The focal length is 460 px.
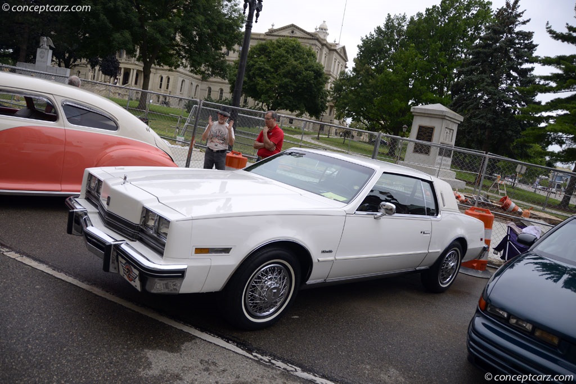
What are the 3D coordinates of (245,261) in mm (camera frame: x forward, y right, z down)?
(3430, -319, 520)

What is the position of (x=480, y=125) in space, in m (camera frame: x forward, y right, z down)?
(35.94, 15.13, -5.27)

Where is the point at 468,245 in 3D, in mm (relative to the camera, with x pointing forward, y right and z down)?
(6012, 2383, 704)

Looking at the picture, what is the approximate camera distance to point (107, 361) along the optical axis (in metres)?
2.90

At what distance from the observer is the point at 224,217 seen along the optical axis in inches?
129

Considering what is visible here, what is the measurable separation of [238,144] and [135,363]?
34.1 feet

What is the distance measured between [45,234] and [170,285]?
9.74 ft

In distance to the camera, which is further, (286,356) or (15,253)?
(15,253)

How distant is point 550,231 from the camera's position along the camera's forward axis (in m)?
4.66

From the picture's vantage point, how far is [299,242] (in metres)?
3.72

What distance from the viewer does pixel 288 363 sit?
3.33 metres

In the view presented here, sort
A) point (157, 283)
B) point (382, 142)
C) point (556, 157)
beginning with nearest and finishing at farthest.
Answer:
1. point (157, 283)
2. point (382, 142)
3. point (556, 157)

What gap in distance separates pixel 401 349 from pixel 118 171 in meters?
3.09

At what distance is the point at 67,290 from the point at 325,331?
2239 mm

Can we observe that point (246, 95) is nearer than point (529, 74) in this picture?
No

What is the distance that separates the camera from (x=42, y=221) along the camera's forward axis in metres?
5.72

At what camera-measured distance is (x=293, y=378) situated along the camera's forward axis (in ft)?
10.3

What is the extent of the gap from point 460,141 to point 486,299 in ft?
122

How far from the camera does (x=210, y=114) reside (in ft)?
40.4

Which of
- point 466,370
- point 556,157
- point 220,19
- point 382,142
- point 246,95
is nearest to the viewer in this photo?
point 466,370

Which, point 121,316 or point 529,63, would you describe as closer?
point 121,316

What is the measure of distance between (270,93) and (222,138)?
51835 millimetres

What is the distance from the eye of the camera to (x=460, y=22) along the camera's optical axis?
41.8 metres
